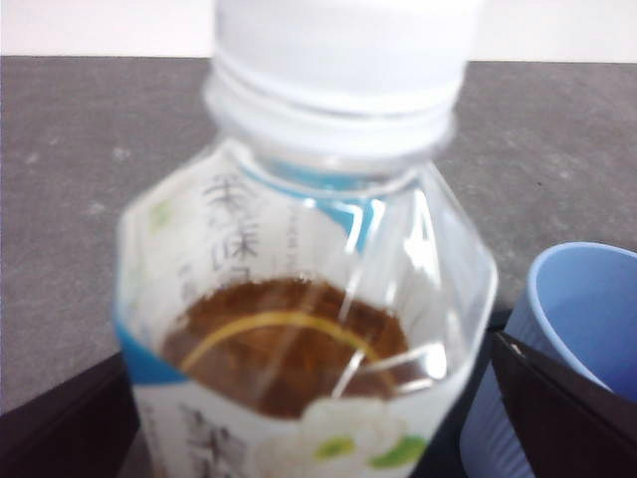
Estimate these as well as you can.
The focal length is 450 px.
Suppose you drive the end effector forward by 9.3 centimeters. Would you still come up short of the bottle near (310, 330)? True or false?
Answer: False.
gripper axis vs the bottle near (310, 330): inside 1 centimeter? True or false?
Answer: False.
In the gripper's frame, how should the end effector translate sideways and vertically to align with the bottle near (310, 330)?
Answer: Left 0.7 centimeters, down 2.2 centimeters.
